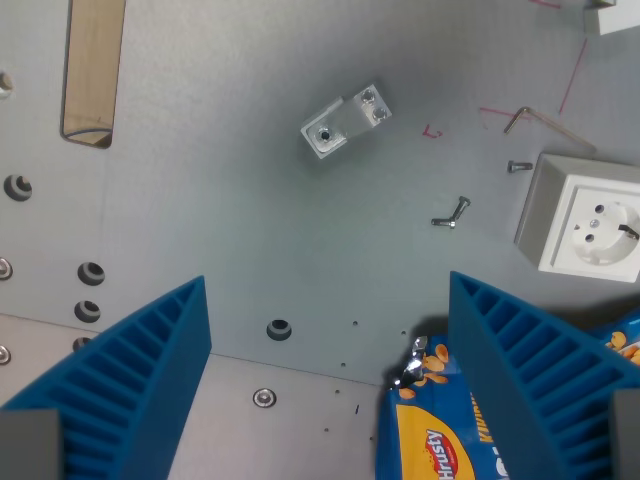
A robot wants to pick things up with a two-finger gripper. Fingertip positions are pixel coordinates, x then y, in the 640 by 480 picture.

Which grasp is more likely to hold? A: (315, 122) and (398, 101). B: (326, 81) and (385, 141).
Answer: B

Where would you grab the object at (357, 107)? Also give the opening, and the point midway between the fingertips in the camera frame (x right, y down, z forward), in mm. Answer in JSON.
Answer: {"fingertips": [[314, 72], [388, 152]], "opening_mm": 68, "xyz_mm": [19, -87, 375]}

